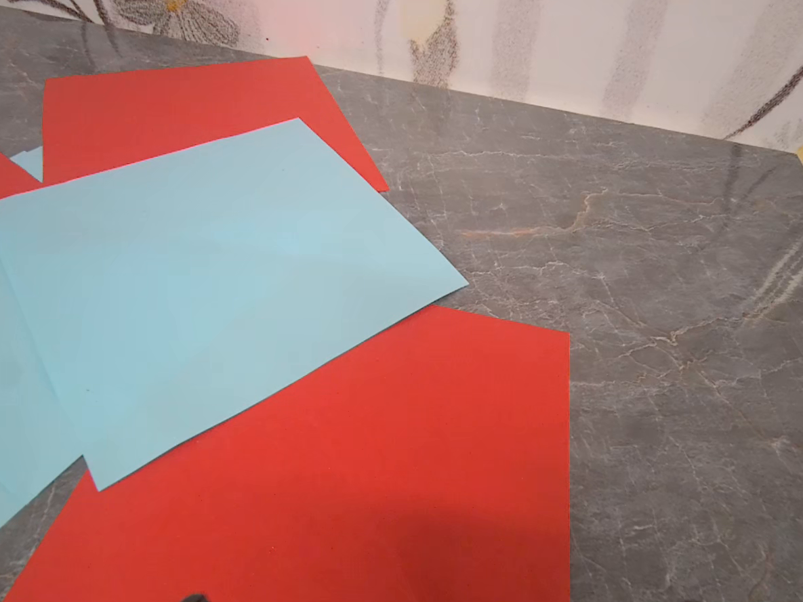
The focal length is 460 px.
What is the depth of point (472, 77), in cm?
38.0
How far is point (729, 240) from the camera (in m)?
0.316
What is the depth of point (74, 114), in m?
0.328
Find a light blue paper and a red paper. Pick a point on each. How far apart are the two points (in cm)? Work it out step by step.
Light blue paper: pixel (200, 269), depth ~ 25.2 cm
Red paper: pixel (408, 456), depth ~ 20.0 cm
Difference in the image plane ~ 14.6 cm
Depth difference = 25.2 - 20.0 = 5.2 cm
Straight-line distance = sqrt(difference in the image plane**2 + depth difference**2) = sqrt(14.6**2 + 5.2**2) = 15.5 cm
